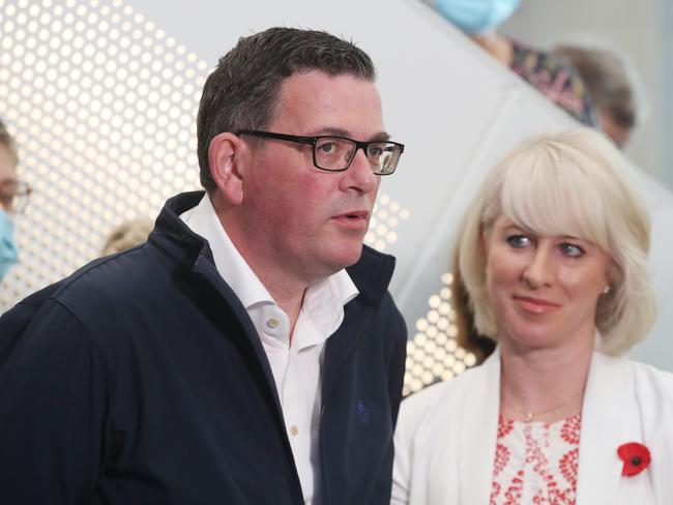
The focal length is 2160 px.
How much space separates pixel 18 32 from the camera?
4.28 m

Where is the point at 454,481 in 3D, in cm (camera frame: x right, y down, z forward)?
(23, 45, 424)

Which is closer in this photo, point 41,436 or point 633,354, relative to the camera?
point 41,436

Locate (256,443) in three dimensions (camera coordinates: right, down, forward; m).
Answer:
(-0.12, 0.28, 3.13)

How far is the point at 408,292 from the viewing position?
4.95 m

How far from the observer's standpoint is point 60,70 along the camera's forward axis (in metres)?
4.34

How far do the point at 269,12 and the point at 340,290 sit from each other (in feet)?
3.96

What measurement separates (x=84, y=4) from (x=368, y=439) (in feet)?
3.98

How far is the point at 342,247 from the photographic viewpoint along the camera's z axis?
314cm

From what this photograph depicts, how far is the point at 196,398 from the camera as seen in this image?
10.0 ft

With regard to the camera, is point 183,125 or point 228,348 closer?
point 228,348

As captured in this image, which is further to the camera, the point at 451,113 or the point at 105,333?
the point at 451,113

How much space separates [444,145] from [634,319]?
727mm

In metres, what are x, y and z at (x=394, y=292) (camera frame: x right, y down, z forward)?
(0.13, 0.09, 4.95)

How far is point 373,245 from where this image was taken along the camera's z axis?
15.9 feet

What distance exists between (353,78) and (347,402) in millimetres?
577

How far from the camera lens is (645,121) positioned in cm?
1323

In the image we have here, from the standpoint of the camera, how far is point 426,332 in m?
4.98

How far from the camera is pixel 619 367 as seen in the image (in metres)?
4.46

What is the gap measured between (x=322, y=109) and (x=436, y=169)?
1824 millimetres

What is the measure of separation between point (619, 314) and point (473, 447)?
449 mm
